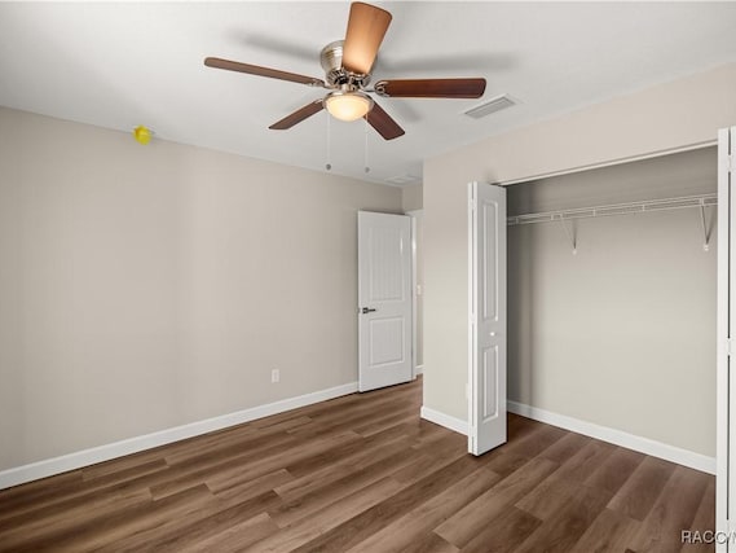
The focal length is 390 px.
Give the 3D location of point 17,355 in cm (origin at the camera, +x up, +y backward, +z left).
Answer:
(-55, -266, 244)

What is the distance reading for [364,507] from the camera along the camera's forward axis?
2416 millimetres

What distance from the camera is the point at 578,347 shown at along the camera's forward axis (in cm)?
357

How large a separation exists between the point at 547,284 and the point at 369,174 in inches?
89.4

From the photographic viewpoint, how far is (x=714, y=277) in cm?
283

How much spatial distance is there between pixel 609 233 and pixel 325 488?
121 inches

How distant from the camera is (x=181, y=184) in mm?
3400

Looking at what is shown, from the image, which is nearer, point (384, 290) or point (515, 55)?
point (515, 55)

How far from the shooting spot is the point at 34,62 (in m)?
2.07

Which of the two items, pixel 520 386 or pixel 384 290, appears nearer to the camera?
pixel 520 386

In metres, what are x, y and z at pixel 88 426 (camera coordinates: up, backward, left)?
(-1.15, -2.93, 2.14)

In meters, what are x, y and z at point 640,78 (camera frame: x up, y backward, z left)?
(1.18, -2.32, -1.63)

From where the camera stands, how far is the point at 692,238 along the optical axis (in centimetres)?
292

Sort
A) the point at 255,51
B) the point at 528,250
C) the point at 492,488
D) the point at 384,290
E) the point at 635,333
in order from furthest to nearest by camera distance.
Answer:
the point at 384,290
the point at 528,250
the point at 635,333
the point at 492,488
the point at 255,51

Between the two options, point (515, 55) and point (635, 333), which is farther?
point (635, 333)

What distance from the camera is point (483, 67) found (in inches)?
86.5

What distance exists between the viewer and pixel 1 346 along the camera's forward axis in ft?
8.56

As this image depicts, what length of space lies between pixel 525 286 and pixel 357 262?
1.90 metres

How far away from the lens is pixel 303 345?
4226 mm

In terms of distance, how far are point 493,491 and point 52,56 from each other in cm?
364

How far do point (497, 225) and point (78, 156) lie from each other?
3329mm

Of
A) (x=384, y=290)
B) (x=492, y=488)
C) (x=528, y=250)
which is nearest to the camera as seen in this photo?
(x=492, y=488)

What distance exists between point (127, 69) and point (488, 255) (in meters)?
2.72
